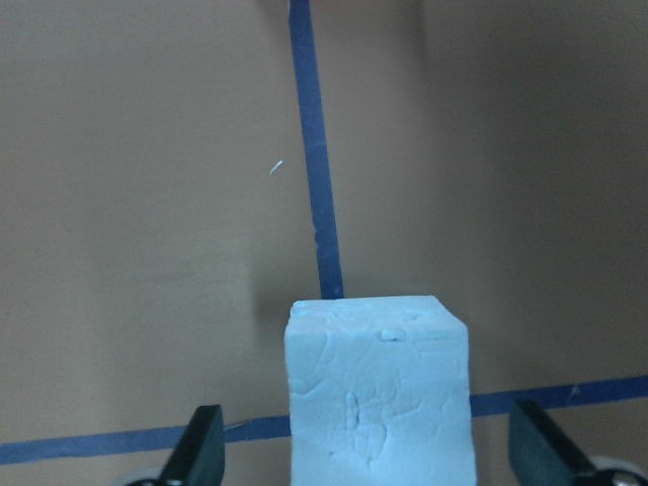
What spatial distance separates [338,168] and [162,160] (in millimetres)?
77

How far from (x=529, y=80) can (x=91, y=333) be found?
0.221 m

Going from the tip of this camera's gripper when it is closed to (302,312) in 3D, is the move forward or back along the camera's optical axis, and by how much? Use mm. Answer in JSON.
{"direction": "forward", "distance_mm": 22}

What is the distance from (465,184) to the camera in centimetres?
20.3

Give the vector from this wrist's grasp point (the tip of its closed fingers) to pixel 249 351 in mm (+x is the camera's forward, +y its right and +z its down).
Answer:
(50, -47, -10)

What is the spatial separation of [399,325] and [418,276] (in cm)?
5.5

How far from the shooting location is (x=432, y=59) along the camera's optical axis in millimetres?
200

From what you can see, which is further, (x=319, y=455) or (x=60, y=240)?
(x=60, y=240)

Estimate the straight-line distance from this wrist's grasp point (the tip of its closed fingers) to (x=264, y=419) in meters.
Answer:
0.069

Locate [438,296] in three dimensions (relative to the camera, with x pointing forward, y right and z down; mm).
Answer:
(206, 49, 22)

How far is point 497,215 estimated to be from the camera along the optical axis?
203 millimetres

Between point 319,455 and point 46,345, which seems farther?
point 46,345

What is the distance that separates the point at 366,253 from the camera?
0.206m

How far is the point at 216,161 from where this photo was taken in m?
0.205

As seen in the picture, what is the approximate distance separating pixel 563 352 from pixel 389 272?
0.084m

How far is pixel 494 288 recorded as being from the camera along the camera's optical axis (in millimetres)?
205

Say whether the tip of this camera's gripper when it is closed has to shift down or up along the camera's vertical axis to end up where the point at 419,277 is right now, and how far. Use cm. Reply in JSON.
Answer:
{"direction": "up", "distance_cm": 4.3}

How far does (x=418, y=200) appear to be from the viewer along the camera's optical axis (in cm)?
20.4

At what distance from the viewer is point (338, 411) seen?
14.9cm

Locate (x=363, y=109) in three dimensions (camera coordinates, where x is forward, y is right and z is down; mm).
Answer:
(202, 16, -58)

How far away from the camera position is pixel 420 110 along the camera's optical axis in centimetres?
20.2

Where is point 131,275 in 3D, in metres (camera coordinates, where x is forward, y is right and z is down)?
(0.209, -0.087, 0.014)

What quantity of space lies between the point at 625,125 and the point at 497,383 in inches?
4.89

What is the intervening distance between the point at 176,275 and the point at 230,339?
3.7cm
